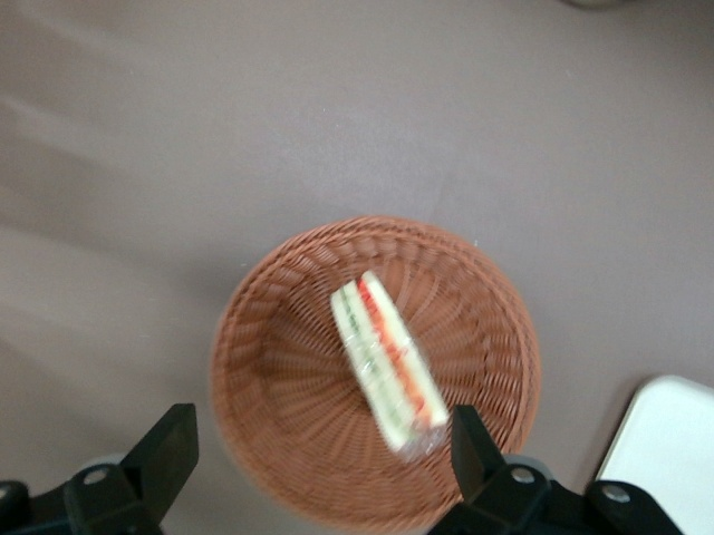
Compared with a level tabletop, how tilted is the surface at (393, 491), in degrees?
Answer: 48
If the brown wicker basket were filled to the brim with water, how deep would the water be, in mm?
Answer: 46
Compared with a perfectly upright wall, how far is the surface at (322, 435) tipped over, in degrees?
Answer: 88
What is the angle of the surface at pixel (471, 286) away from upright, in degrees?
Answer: 31
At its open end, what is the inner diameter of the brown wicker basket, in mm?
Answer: 272
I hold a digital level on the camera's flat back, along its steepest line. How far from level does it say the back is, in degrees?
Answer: 5
